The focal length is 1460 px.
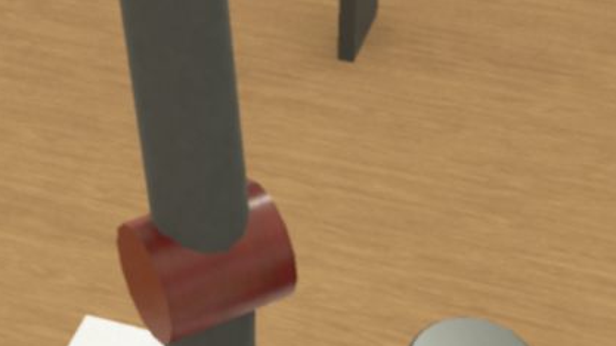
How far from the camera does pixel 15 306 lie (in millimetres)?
2112

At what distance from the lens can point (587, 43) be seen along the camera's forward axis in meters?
2.62

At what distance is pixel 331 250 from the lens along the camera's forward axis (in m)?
2.21

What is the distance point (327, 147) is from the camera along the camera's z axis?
2394mm

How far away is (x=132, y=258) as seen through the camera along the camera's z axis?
0.70m

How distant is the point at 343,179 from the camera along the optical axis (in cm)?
233.4

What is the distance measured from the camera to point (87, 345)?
0.86m

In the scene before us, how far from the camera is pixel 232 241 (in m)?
0.68
